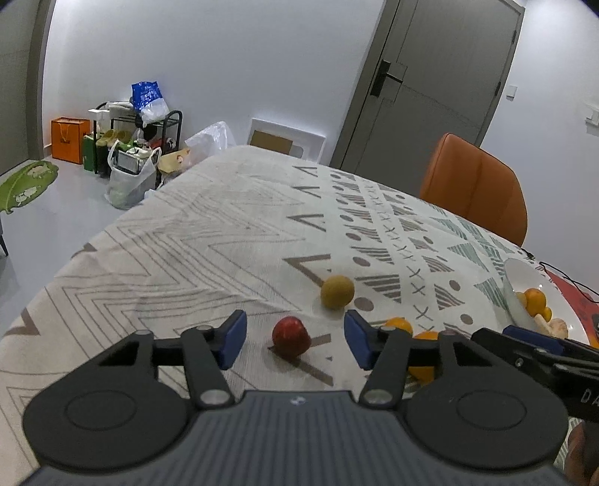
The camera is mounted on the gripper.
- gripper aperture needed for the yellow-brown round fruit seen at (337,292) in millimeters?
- 27mm.
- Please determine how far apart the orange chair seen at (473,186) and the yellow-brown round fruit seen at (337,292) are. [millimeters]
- 766mm.
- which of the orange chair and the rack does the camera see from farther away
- The rack.
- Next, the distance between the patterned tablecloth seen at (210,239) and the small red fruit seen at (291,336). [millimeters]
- 117mm.
